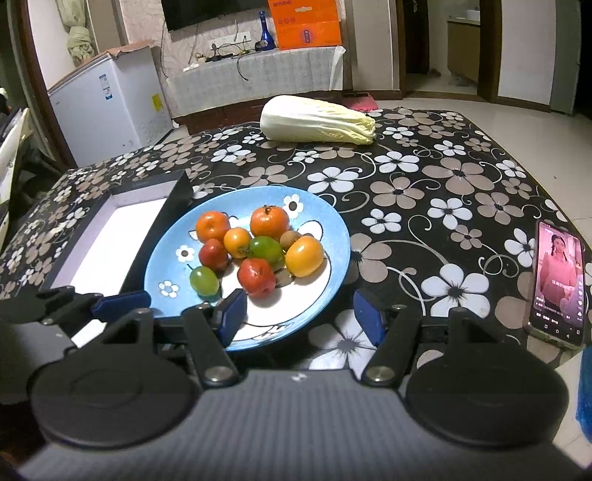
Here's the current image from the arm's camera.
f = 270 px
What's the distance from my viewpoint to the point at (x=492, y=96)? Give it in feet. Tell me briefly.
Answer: The range from the camera to the point at (x=492, y=96) is 6.1 feet.
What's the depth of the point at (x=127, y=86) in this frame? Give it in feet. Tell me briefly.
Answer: The point at (x=127, y=86) sits 4.8 feet from the camera.
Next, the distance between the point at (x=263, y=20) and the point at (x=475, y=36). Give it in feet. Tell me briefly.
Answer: The point at (x=263, y=20) and the point at (x=475, y=36) are 6.9 feet apart.
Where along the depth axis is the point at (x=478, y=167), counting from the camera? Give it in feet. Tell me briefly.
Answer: The estimated depth of the point at (x=478, y=167) from the camera is 1.2 feet.
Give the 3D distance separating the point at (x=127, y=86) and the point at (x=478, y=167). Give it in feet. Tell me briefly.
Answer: Measured in 3D, the distance from the point at (x=127, y=86) to the point at (x=478, y=167) is 6.8 feet.
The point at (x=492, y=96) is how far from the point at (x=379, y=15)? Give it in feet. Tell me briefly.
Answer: The real-world distance between the point at (x=379, y=15) and the point at (x=492, y=96) is approximately 4.2 feet.
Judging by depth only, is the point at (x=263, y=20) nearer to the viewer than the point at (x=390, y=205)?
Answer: no
